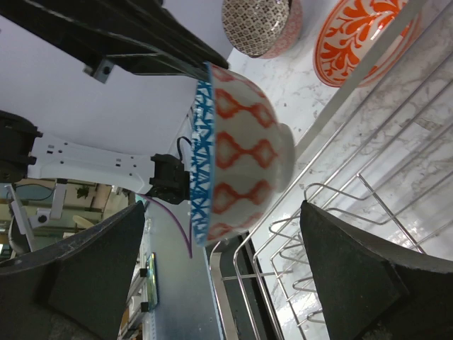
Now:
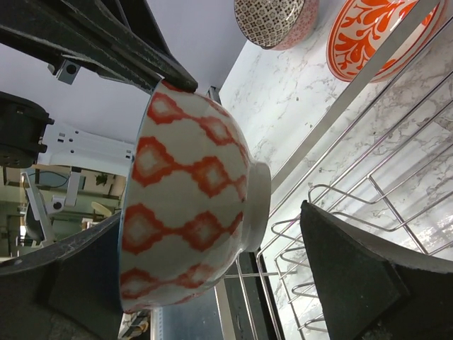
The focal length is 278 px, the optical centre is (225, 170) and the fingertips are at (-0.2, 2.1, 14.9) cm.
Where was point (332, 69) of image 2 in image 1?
[319, 75]
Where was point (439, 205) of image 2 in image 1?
[423, 198]
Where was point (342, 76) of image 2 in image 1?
[328, 81]
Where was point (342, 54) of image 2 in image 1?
[328, 62]
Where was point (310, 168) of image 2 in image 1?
[302, 169]
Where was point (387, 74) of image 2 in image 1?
[371, 79]
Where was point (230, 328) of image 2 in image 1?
[232, 328]
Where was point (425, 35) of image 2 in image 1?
[402, 44]
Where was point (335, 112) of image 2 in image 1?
[326, 116]
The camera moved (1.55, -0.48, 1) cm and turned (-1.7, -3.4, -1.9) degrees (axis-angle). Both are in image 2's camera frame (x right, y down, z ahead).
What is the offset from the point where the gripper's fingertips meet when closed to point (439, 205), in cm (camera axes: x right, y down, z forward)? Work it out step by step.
Same point in image 1: (423, 198)
Lens distortion: small
Without the rotation = (423, 198) rotated by (1.7, 3.4, 1.9) degrees = (447, 198)
Shift in x = 447 - 439 = 8 px, too small to triangulate
Depth: about 23.6 cm
Right of the camera: about 18.5 cm
Down from the camera: about 3.0 cm
Offset = (right, down, depth) - fingertips = (18.5, 3.0, 23.6) - (-0.2, 2.1, 14.9) = (18.7, 0.9, 8.7) cm
If I closed now, would that point be between the fingertips? no
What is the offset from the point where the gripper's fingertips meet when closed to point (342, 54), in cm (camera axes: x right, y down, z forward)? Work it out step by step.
Same point in image 1: (328, 62)
Lens distortion: small
Without the rotation = (328, 62) rotated by (1.7, 3.4, 1.9) degrees = (352, 53)
Shift in x = 352 - 342 = 10 px
Pixels from centre = 352 - 225 = 127 px
Depth = (focal length * move right - pixels from centre * move ahead) / shift = (278 * 1.55 - 127 * 1) / 10 = (430.9 - 127) / 10 = 303.9 / 10 = 30.4 cm
Right of the camera: about 13.0 cm
Down from the camera: about -12.8 cm
Offset = (right, down, depth) - fingertips = (13.0, -12.8, 30.4) - (-0.2, 2.1, 14.9) = (13.2, -14.9, 15.5) cm
If I closed now, would that point be between the fingertips? no
